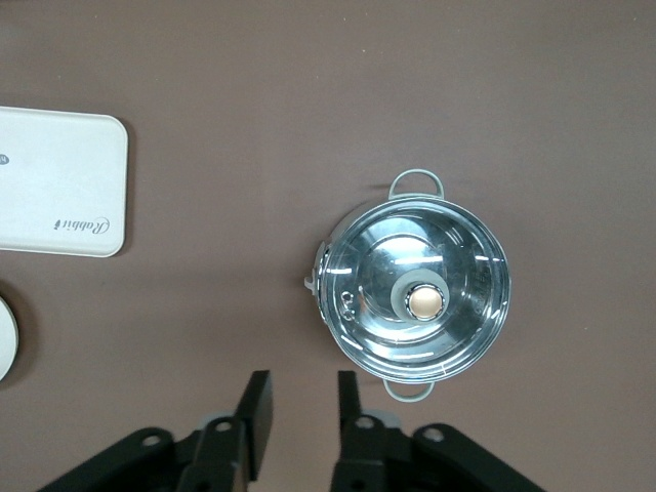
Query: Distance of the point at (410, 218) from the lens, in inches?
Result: 21.9 inches.
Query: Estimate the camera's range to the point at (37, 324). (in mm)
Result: 640 millimeters.
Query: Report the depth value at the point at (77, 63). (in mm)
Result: 602 millimeters.
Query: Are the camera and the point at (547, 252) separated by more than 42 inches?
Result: No.
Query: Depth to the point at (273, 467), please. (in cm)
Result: 66.3 centimeters.
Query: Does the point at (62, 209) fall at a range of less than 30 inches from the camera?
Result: Yes.
